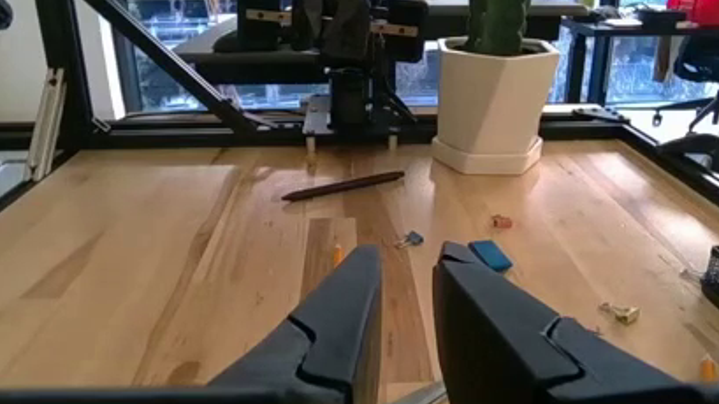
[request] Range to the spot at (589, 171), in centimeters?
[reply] Around 68.0 centimeters.
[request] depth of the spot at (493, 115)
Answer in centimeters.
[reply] Around 63.1 centimeters.
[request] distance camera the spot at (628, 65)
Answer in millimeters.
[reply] Around 3389 millimeters.
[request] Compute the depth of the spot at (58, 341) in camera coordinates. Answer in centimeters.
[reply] Around 38.6 centimeters.
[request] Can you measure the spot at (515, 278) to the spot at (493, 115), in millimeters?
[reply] Around 231 millimeters.
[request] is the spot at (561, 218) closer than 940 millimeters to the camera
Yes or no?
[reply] Yes.
